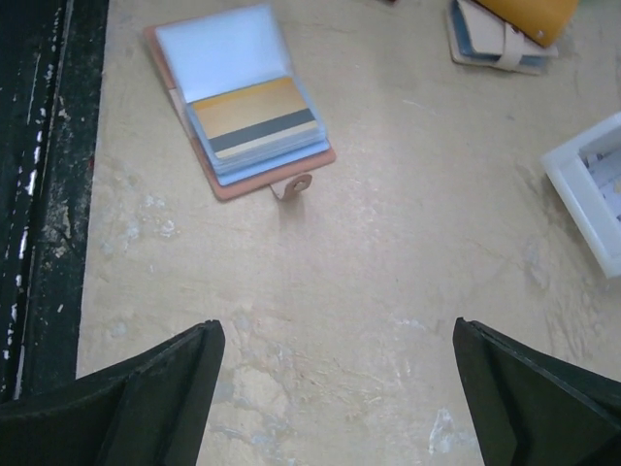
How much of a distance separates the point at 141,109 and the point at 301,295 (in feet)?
0.636

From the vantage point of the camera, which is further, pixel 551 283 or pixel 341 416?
pixel 551 283

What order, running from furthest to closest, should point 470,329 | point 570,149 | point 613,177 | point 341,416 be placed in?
point 613,177 > point 570,149 > point 341,416 > point 470,329

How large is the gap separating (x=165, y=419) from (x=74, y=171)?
27.1 cm

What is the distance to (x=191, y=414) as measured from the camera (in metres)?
0.119

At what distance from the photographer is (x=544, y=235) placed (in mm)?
369

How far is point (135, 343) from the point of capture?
0.288 meters

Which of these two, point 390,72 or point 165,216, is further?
point 390,72

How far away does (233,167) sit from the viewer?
0.325m

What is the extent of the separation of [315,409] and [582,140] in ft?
1.009

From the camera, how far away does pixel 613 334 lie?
0.348m

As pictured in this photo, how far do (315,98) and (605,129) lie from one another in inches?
9.69

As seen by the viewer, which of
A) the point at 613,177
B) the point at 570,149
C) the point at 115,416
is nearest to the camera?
the point at 115,416

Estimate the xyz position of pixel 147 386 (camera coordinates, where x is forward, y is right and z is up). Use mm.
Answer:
(94, -35, -34)

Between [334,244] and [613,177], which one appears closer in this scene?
[334,244]

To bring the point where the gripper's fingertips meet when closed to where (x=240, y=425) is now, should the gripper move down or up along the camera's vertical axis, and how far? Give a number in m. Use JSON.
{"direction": "down", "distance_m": 0.090}

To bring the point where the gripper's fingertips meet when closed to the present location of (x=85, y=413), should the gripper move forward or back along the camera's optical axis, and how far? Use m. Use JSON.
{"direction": "back", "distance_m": 0.072}

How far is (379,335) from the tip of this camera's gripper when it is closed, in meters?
0.179

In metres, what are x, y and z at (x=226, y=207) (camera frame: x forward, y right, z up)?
(0.328, -0.063, 0.020)

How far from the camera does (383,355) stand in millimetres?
310

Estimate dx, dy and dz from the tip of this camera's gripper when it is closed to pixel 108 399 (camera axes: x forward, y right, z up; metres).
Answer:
(-0.065, -0.047, 0.007)

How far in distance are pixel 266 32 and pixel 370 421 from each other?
0.316 meters

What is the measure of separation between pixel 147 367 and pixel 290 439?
21.5cm

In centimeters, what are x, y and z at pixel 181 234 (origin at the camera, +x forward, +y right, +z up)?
(31.6, -9.3, -0.1)

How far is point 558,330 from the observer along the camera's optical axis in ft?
1.116

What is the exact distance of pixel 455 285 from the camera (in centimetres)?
33.8

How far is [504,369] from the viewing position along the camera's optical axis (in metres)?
0.099
